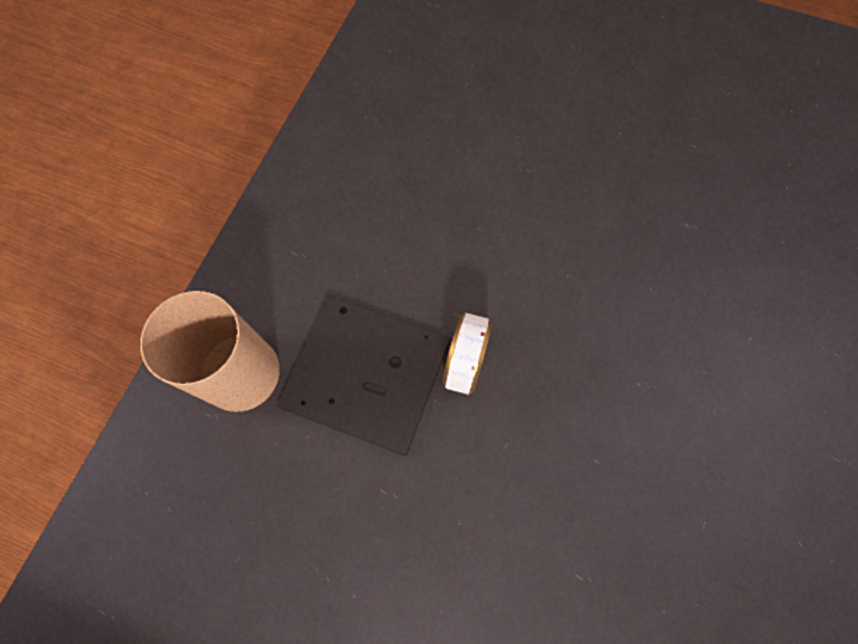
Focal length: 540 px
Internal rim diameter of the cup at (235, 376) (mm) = 89
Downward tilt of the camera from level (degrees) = 71
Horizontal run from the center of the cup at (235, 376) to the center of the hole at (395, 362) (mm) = 183
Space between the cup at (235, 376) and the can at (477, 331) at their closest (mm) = 191
